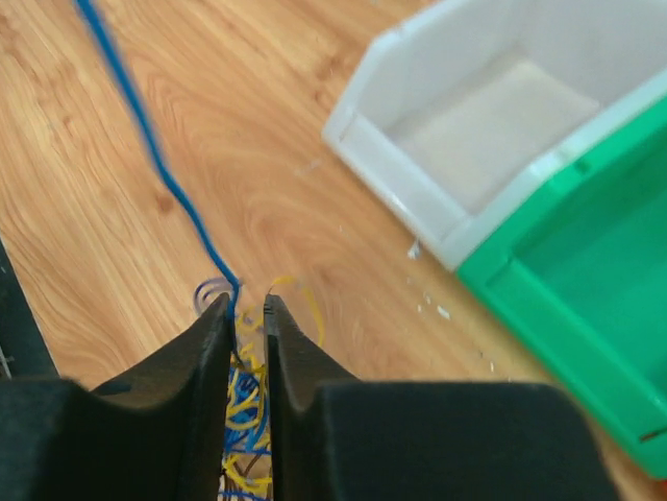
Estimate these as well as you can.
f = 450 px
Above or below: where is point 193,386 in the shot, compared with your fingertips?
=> Point 193,386 appears below the fingertips in the shot.
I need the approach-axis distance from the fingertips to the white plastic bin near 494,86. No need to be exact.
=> Ignoring sideways offset, the white plastic bin near 494,86 is ahead of the fingertips along the gripper's pointing direction by 215 millimetres.
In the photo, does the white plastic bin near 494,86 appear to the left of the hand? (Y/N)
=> N
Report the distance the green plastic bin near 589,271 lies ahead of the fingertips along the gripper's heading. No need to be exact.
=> The fingertips would draw level with the green plastic bin near 589,271 after a forward move of 73 millimetres.
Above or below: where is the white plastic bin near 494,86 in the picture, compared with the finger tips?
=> In the picture, the white plastic bin near 494,86 is above the finger tips.
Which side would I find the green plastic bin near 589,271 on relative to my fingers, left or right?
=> Horizontally, the green plastic bin near 589,271 is offset from the gripper to the right.
